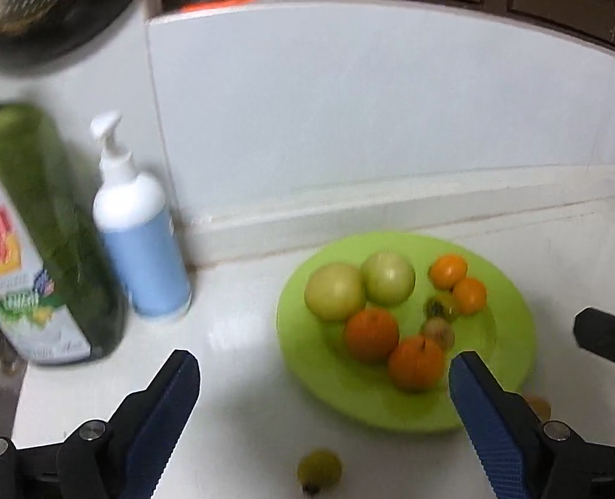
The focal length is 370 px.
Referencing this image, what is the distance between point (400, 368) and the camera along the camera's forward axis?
0.803 feet

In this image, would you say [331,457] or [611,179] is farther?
[611,179]

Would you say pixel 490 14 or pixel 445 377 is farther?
pixel 490 14

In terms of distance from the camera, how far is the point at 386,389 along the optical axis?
25.4 centimetres

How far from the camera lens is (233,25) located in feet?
0.881

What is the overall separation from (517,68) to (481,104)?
68 mm

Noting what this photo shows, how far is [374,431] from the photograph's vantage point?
237mm

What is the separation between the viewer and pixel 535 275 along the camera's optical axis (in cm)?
35.8

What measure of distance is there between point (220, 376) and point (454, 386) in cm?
21.6

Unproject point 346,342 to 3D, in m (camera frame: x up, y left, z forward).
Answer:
(-0.070, -0.030, 0.275)

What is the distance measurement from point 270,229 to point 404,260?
14.3 centimetres

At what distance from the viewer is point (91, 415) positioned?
24.3cm

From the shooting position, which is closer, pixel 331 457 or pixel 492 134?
pixel 331 457

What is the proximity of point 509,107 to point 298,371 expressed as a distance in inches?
14.75

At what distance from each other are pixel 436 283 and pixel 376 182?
132mm

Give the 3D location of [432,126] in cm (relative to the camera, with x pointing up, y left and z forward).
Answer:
(13.4, -13.4, 37.1)

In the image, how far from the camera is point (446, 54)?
323mm

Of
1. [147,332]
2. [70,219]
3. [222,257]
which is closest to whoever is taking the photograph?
[70,219]

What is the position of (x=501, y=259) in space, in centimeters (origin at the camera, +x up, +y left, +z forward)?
(-1.1, -21.8, 38.1)

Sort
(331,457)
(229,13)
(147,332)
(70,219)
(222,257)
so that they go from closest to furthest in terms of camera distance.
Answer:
(331,457) < (70,219) < (229,13) < (147,332) < (222,257)

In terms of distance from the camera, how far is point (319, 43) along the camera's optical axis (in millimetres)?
295

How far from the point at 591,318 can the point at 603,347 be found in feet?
0.048

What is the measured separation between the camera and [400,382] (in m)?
0.245
